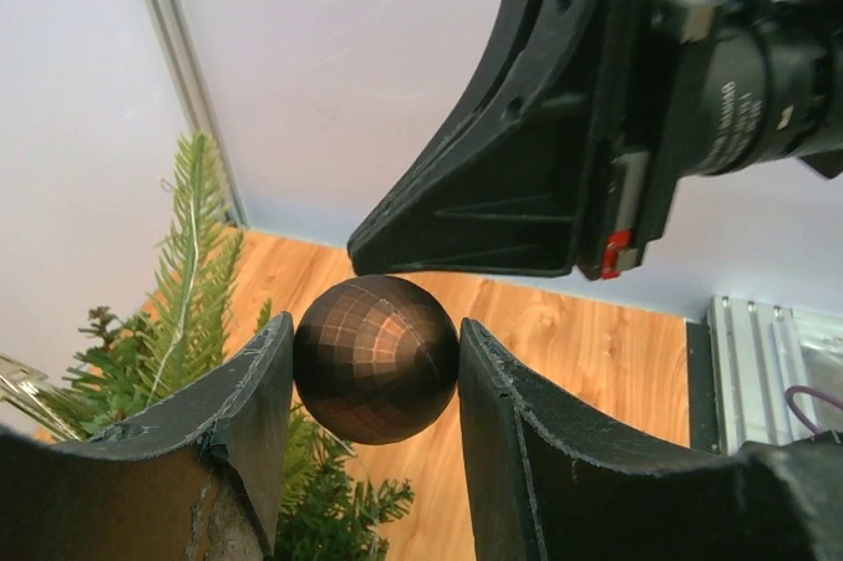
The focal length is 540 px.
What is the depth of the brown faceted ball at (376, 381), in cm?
14.5
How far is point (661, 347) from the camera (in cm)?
65.2
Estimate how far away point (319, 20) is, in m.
0.630
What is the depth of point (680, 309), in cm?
72.6
